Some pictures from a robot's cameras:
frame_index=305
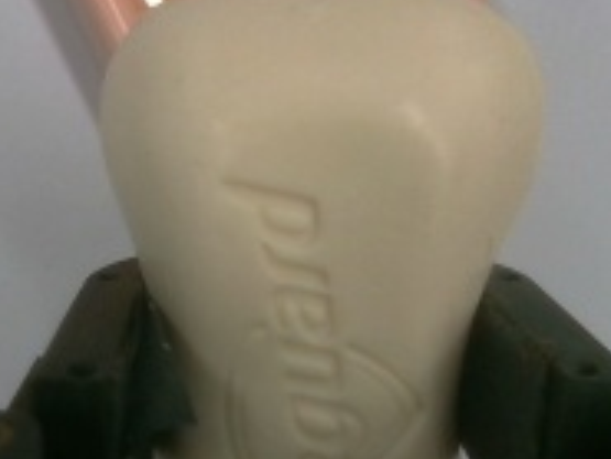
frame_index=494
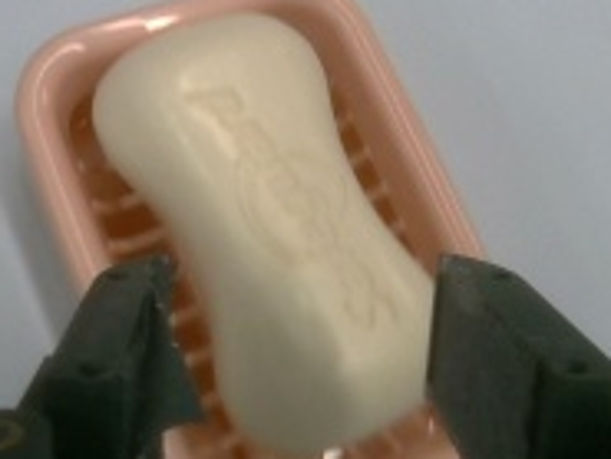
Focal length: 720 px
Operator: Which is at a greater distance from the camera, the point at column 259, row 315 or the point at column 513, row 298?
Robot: point at column 259, row 315
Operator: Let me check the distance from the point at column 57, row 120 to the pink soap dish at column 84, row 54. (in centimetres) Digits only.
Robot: 1.6
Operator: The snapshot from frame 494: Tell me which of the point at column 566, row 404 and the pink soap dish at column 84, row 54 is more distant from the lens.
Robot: pink soap dish at column 84, row 54
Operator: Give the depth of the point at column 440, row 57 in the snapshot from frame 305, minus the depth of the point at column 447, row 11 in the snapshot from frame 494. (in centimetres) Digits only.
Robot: -13.8
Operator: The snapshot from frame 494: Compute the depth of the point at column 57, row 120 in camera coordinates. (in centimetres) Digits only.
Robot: 15.3
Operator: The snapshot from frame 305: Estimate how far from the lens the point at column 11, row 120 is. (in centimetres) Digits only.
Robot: 17.0
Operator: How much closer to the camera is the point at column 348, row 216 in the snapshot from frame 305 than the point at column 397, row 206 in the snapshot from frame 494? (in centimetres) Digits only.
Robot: 9.4
